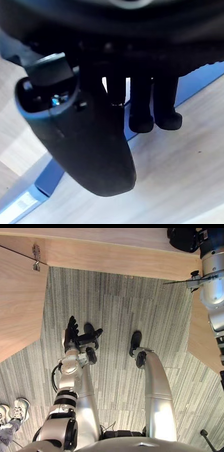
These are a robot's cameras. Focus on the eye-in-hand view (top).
I need the actual distance from pixel x=178, y=140 to the wood shelf at x=195, y=191, not the on-screen one. Report lengths in cm.
Answer:
roughly 5.1 centimetres
Please report how much more distance separates the camera from pixel x=22, y=124 than from the wood shelf at x=195, y=191. Report lengths in cm.
Answer:
roughly 33.6 centimetres
Need depth of pixel x=110, y=136 from the camera. Report lengths in cm.
Answer:
roughly 6.9 centimetres
What distance is pixel x=172, y=102 from the camera at, in cm?
Answer:
roughly 11.7 centimetres
